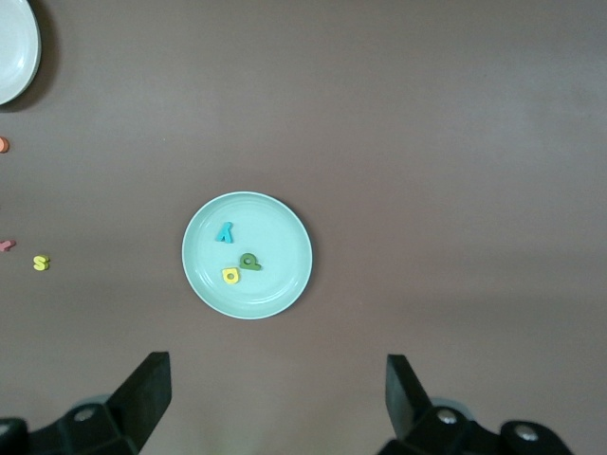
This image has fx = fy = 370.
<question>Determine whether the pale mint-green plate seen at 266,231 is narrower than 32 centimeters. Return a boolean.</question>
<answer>True</answer>
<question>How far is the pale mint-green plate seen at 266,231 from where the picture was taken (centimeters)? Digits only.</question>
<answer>56.6</answer>
